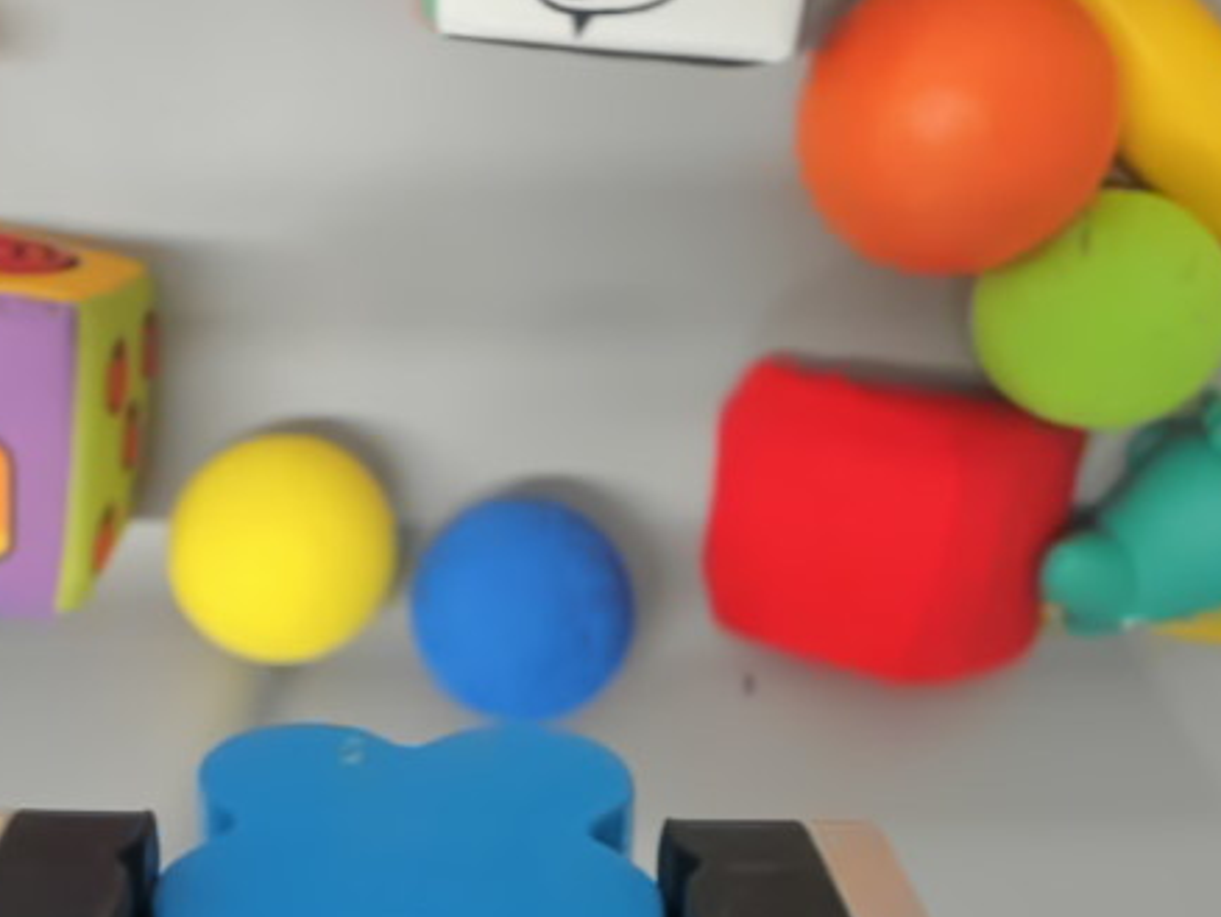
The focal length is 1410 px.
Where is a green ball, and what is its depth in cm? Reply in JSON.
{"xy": [1105, 307], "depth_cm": 33.7}
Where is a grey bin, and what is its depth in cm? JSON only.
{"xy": [349, 202], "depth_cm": 38.6}
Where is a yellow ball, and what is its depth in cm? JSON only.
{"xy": [282, 544], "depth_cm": 35.5}
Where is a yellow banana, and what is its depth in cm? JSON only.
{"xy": [1180, 62], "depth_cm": 34.0}
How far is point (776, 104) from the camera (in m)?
0.377
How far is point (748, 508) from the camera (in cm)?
39.1
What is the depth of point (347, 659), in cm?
42.3
